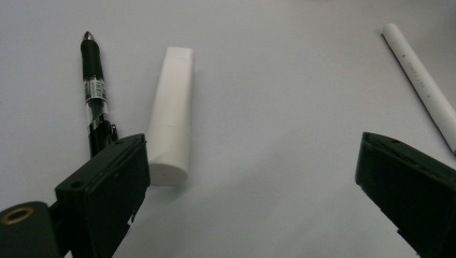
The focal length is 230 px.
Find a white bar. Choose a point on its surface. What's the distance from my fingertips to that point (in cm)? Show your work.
Where the fingertips would meet: at (248, 144), depth ≈ 11.4 cm
White bar: at (171, 114), depth ≈ 12.4 cm
Ahead = object depth − fingertip depth = 12.4 − 11.4 = 1.0 cm
Right of the fingertips ≈ -4.0 cm
Down from the fingertips ≈ -1.5 cm
Total distance = √(ahead² + right² + down²) = √(1.0² + (-4.0)² + (-1.5)²) = 4.4 cm
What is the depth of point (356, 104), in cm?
17.4
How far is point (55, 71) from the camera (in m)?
0.159
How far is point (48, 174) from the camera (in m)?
0.120
